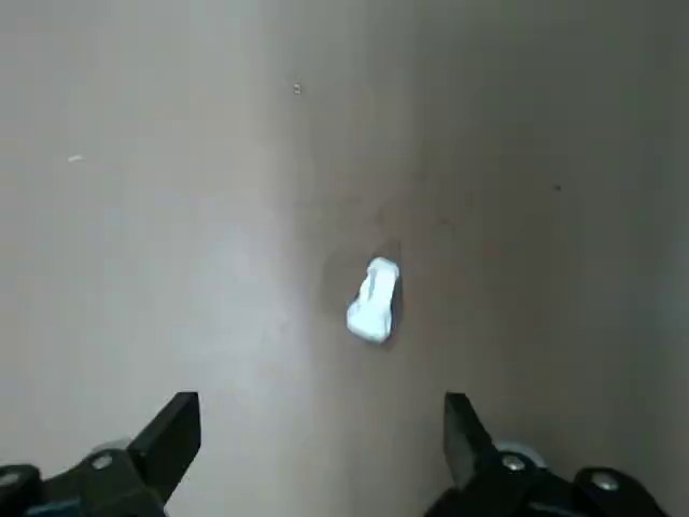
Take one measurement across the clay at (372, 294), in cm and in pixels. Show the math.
Physical span ≈ 5.9 cm
Edge pixels: (367, 340), (377, 258)
Apparent span = √((377 - 367)² + (340 - 258)²) = 83 px
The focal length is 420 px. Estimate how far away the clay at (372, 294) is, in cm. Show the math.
Depth = focal length × physical span / apparent span = 420 × 5.9 / 83 = 29.9 cm
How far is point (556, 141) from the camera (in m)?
0.281
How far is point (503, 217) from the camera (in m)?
0.290
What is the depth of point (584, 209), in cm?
28.9
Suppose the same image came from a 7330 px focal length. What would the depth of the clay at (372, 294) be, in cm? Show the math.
Depth = focal length × physical span / apparent span = 7330 × 5.9 / 83 = 521.0 cm
